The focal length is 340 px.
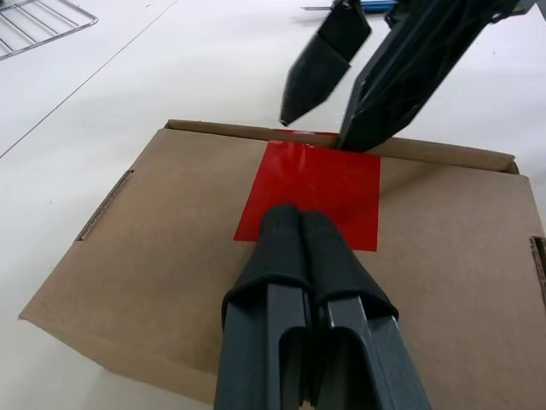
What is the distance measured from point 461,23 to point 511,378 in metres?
0.10

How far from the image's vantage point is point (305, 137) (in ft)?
0.45

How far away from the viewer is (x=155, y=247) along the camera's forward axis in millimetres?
110

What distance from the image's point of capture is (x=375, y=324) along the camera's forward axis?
5.9cm

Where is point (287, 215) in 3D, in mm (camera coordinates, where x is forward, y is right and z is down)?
(96, 4, 3)

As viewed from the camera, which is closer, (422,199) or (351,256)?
(351,256)

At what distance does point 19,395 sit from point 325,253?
0.16 meters

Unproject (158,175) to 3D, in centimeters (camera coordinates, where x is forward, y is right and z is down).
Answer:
(13.2, -4.5, -1.2)

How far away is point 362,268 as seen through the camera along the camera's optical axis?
0.07 m

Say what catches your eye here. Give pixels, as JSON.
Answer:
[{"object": "blue cutter", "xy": [375, 8]}]

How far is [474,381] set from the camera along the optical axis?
77 mm

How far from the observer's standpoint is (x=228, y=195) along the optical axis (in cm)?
12.2

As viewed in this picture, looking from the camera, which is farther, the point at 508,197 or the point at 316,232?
the point at 508,197

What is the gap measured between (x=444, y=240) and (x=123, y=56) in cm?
38.0

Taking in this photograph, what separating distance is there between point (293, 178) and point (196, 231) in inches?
1.55

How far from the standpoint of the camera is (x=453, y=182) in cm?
11.8

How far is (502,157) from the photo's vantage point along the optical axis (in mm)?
122

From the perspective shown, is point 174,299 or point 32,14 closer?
point 174,299
